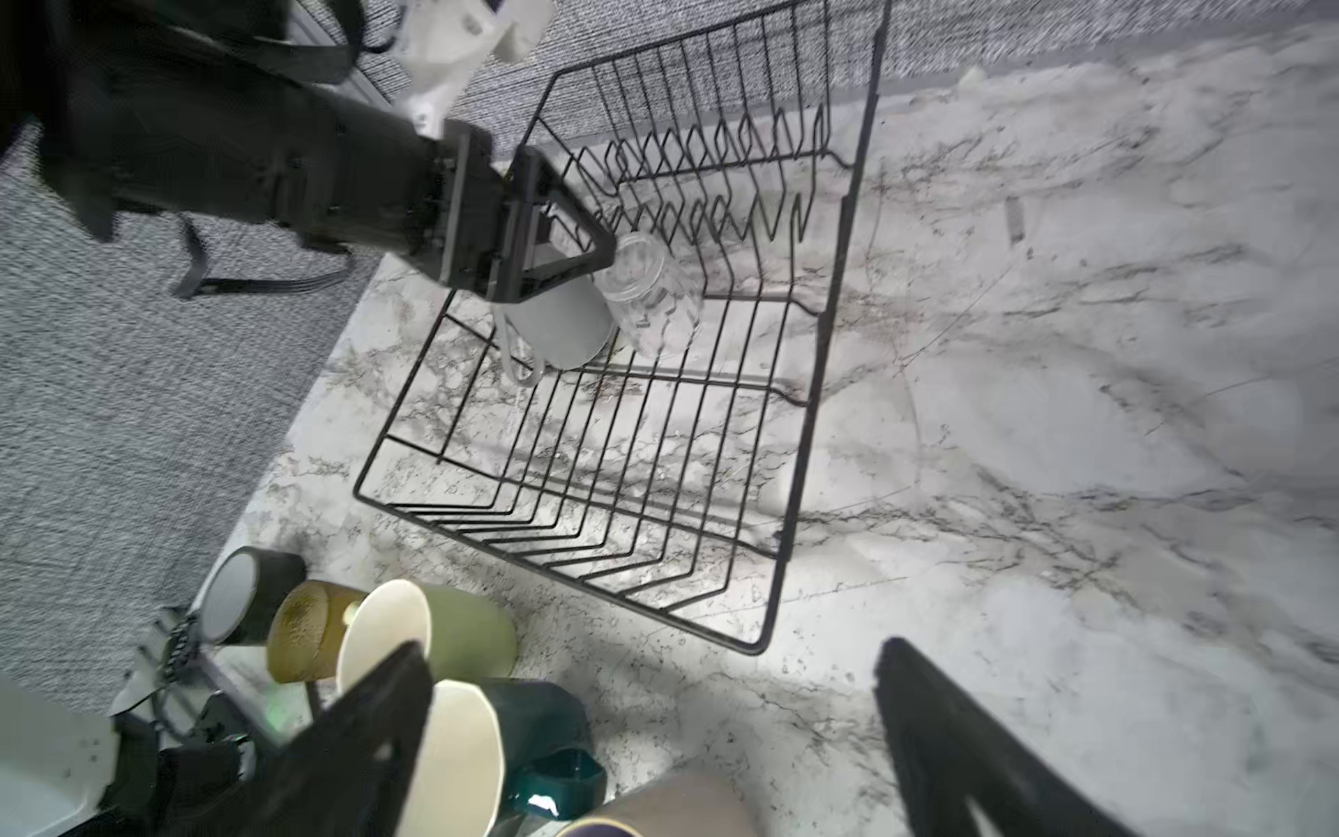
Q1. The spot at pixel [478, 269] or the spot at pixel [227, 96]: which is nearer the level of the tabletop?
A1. The spot at pixel [478, 269].

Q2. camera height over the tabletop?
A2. 34.7 cm.

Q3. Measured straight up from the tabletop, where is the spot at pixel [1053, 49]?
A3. 0.0 cm.

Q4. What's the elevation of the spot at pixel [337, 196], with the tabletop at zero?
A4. 28.3 cm.

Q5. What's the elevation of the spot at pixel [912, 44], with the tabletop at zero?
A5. 2.2 cm.

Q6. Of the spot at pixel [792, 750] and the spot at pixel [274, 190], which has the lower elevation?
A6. The spot at pixel [792, 750].

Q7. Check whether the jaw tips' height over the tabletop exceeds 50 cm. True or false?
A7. False.

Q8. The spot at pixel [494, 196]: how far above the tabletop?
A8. 24.5 cm.

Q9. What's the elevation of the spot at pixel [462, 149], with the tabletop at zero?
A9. 26.2 cm.

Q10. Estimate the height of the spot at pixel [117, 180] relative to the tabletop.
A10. 32.6 cm.

